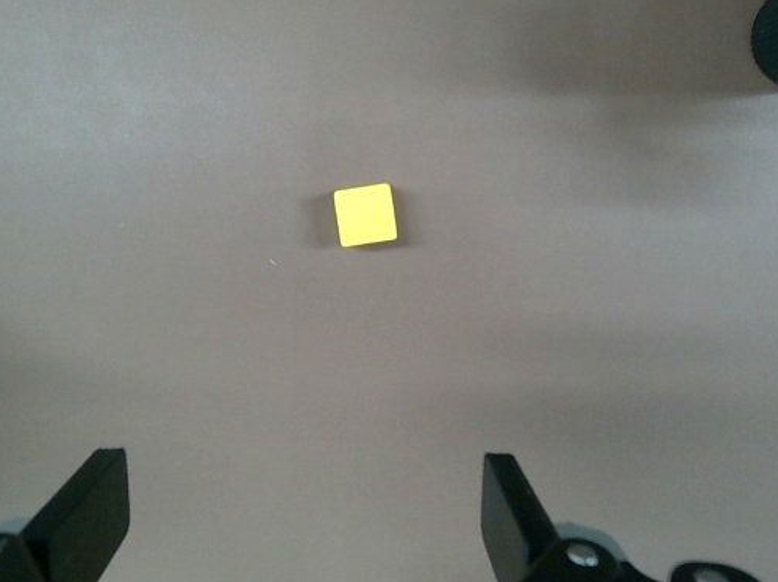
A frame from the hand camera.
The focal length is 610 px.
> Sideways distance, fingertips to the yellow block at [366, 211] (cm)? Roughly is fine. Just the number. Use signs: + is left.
-3
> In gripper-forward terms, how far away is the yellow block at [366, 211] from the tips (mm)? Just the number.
371
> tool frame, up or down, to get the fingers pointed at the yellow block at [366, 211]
up
